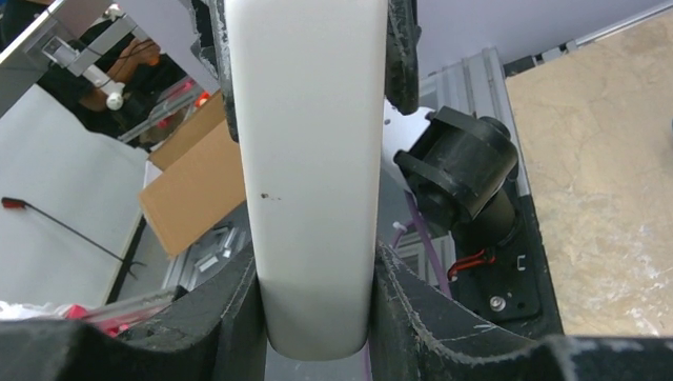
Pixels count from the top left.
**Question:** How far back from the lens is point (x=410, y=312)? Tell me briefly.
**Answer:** I'd say 3.3 inches.

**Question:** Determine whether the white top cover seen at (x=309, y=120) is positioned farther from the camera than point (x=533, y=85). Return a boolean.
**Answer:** false

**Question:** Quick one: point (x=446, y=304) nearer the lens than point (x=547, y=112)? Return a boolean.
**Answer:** true

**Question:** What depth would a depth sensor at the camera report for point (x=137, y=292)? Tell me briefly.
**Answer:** 95.7 inches from the camera.

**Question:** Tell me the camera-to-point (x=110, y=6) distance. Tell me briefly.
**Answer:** 39.4 inches or so.

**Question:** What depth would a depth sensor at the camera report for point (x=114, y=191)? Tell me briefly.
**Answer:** That's 105.7 inches.

